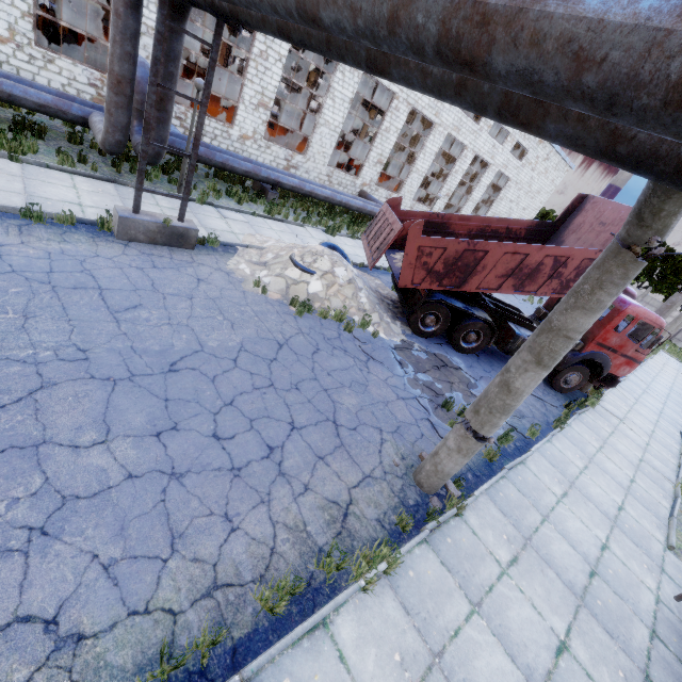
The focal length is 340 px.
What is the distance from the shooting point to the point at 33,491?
3514 mm

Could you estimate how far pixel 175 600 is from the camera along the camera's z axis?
3.32 metres

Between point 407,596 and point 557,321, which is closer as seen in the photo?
point 557,321

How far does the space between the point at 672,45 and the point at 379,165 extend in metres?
24.6

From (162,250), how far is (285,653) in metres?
8.20

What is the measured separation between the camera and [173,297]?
706 centimetres

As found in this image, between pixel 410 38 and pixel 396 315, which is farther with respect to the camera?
pixel 396 315

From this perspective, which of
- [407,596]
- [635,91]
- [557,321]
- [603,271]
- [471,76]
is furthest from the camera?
[407,596]

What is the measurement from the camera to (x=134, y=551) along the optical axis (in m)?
3.48

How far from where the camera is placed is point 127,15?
773 cm

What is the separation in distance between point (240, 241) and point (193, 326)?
5112mm

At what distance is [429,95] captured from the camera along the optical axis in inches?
135

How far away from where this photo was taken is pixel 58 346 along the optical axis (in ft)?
16.3

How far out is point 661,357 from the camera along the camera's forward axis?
31.2 meters

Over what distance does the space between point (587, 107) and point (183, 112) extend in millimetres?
18438

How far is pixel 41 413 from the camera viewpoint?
13.6ft

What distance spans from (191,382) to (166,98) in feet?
27.0

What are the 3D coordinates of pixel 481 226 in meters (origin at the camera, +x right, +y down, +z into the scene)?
(4.84, -3.96, 11.79)

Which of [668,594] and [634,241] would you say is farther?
[668,594]

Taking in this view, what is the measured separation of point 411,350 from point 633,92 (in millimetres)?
8456

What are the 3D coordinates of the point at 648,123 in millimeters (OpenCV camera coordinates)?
(1406, -997, 1560)

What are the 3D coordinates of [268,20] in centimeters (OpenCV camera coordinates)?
(-109, -477, 507)

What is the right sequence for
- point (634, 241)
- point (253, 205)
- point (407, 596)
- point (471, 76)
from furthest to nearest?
1. point (253, 205)
2. point (407, 596)
3. point (634, 241)
4. point (471, 76)
